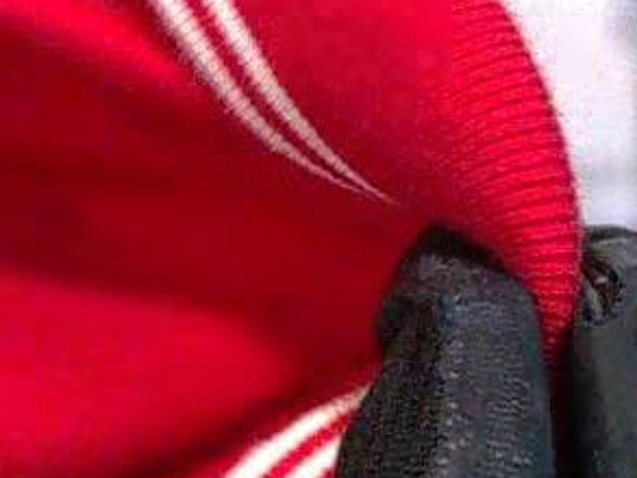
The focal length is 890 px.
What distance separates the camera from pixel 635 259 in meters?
0.07

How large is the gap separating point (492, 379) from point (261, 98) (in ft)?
0.13

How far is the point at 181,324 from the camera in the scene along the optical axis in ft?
0.40

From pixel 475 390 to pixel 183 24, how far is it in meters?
0.05

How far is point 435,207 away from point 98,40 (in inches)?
1.92

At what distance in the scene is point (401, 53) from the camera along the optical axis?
0.08 m

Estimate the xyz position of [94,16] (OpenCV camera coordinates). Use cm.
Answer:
(-2.6, -2.6, 10.6)

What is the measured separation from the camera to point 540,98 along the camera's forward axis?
2.90 inches

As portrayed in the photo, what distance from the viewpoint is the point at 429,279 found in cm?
7.4

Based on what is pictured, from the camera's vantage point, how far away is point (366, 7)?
0.259 feet

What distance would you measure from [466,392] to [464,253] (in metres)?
0.01

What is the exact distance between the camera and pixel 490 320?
70mm

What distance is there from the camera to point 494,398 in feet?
0.21

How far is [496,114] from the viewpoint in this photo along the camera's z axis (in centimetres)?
7.4

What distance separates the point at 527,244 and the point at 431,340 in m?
0.01

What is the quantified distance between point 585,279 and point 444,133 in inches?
0.69

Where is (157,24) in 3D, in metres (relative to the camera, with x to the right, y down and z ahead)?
(-0.018, -0.024, 0.102)

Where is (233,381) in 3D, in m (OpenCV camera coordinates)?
(-0.010, 0.018, 0.117)
